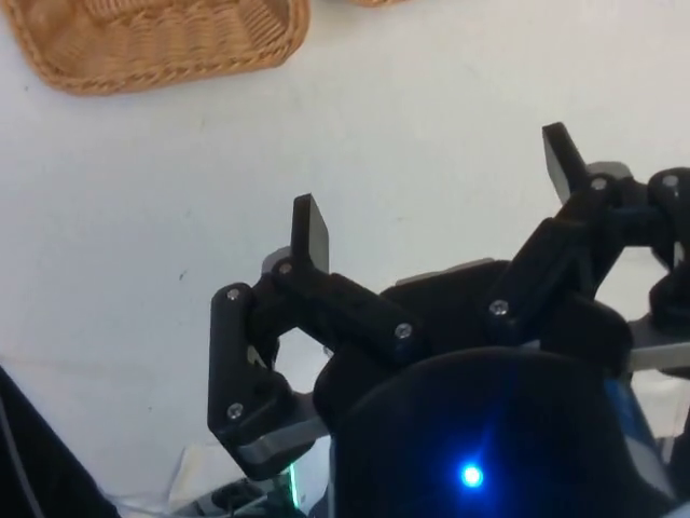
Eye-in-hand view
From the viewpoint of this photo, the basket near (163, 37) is 18.9 in away.
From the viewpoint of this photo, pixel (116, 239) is 24.4 in away.
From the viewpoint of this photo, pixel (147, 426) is 31.5 in away.
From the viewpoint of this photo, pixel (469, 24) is 20.8 in away.
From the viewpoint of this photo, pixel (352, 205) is 24.6 in away.
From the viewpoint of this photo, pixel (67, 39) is 18.4 in away.
